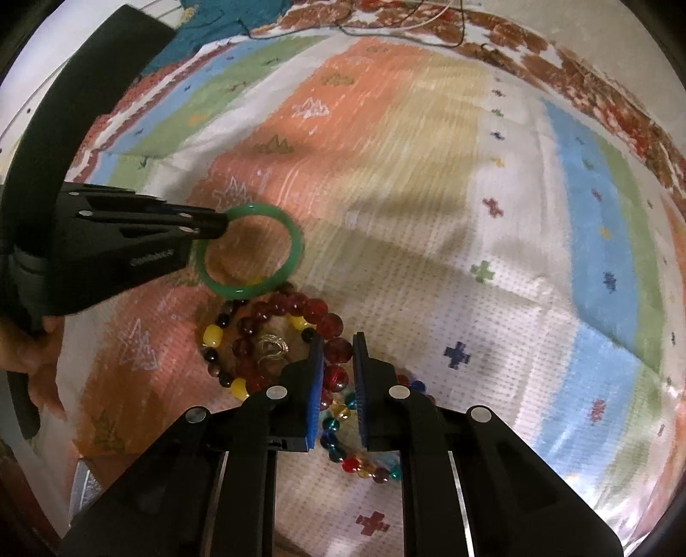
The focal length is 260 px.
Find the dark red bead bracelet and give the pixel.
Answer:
[309, 306]

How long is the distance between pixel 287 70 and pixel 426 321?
0.360 metres

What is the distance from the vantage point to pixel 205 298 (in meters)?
0.160

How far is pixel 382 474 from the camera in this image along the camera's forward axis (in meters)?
0.114

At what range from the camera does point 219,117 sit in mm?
238

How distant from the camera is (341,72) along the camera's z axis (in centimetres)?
25.9

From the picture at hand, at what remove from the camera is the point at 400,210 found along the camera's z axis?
6.83 inches

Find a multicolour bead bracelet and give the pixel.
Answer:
(338, 433)

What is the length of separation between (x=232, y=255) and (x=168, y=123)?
0.863ft

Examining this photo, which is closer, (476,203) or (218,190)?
(476,203)

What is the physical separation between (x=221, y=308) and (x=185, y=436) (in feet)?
0.374

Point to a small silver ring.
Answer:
(272, 345)

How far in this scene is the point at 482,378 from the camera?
0.426ft

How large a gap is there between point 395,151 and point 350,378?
0.178 metres

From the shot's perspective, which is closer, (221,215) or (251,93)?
(221,215)

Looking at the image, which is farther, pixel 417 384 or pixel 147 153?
pixel 147 153

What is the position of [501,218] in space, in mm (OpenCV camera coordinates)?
(118, -46, 167)

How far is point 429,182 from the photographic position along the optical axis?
18.2cm

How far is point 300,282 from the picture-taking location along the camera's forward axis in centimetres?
16.2

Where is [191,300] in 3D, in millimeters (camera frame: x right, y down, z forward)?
(-102, 14, 159)
